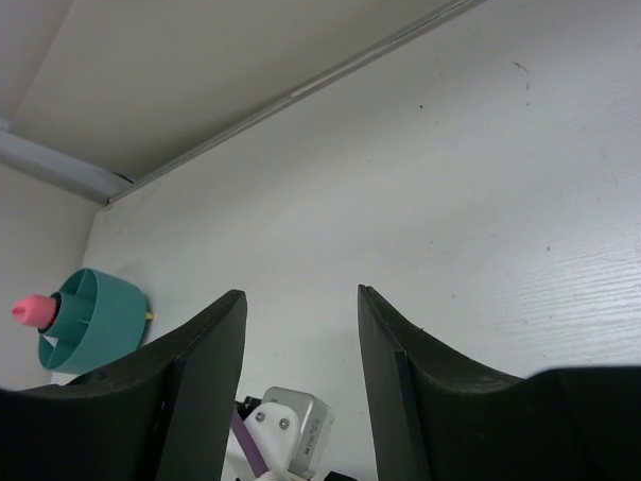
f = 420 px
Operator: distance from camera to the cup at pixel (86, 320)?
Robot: 56.9 centimetres.
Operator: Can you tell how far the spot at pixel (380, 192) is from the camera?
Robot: Looks like 47.1 centimetres.
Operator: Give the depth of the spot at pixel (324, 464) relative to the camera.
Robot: 38.4 centimetres, roughly.
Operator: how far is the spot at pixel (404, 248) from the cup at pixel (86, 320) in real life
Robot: Best guess: 44.3 centimetres.
